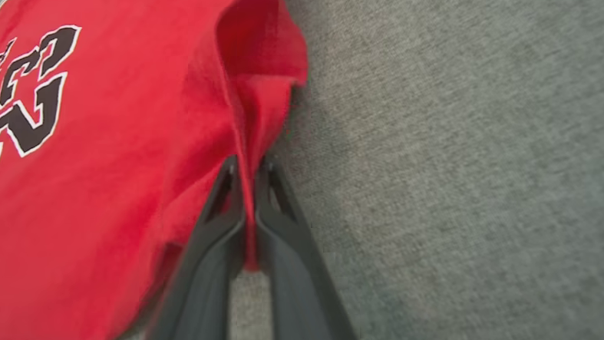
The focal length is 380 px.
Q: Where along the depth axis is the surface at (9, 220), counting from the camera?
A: 6.2 inches.
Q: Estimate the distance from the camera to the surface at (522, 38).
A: 4.4 inches.
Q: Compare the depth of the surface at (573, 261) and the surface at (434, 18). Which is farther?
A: The surface at (434, 18).
